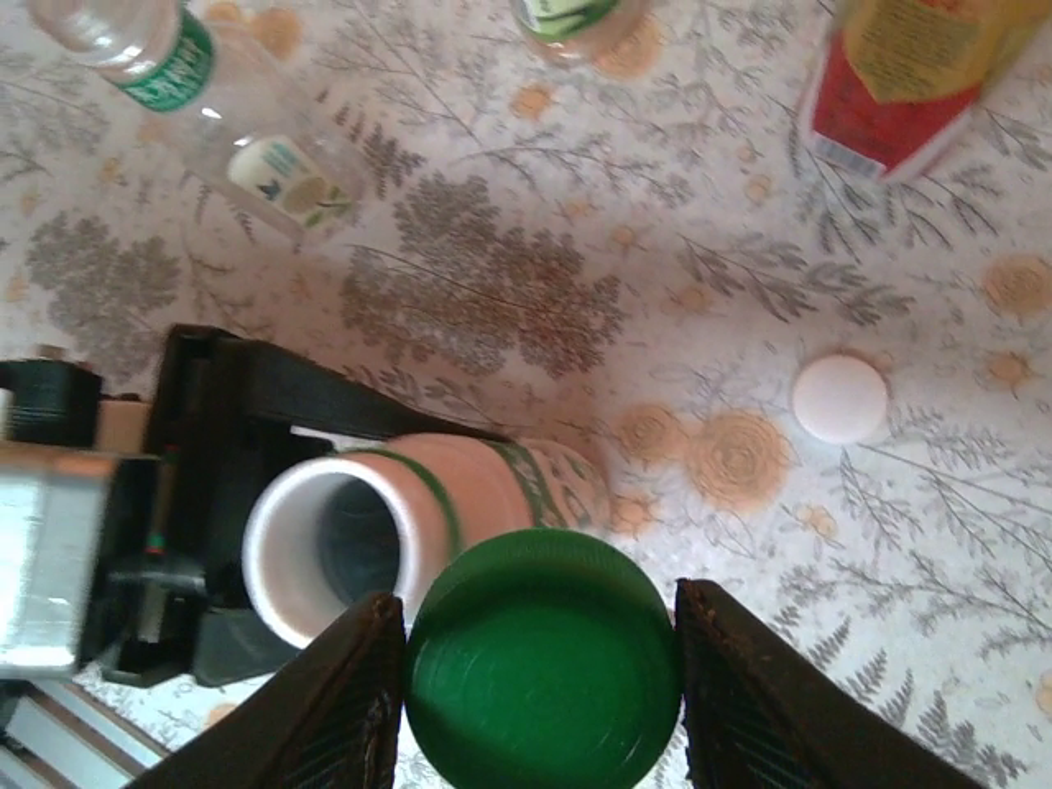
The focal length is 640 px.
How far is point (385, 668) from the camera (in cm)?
8.3
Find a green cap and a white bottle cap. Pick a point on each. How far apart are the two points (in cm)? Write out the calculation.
Green cap: pixel (546, 686), depth ≈ 8.6 cm
White bottle cap: pixel (839, 395), depth ≈ 27.6 cm
Offset across the image ≈ 13.8 cm
Depth offset = 27.6 - 8.6 = 19.0 cm
Total distance = sqrt(offset across the image^2 + depth offset^2) = sqrt(13.8^2 + 19.0^2) = 23.5 cm
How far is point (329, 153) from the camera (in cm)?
30.6
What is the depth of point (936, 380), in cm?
27.8
